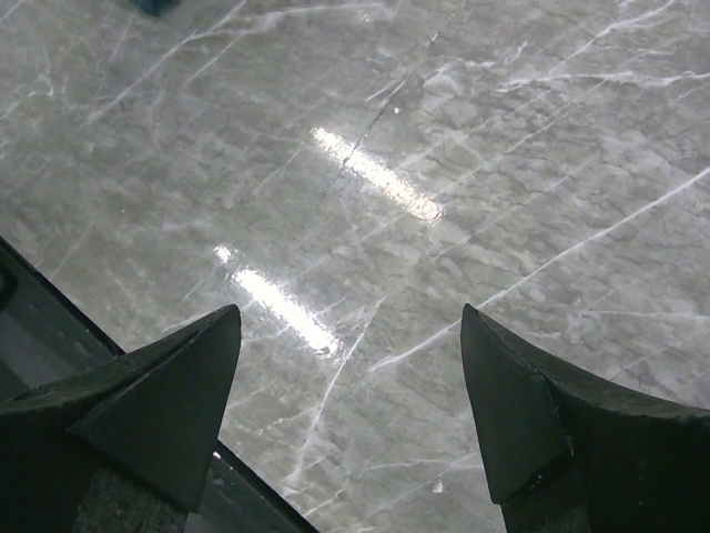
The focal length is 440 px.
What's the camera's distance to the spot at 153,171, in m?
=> 0.328 metres
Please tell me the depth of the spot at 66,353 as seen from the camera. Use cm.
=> 32.6 centimetres
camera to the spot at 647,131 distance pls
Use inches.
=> 10.4 inches
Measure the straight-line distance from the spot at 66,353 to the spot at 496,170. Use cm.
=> 33.8 centimetres
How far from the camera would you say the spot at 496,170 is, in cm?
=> 27.8 centimetres
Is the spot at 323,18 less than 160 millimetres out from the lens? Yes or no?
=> no
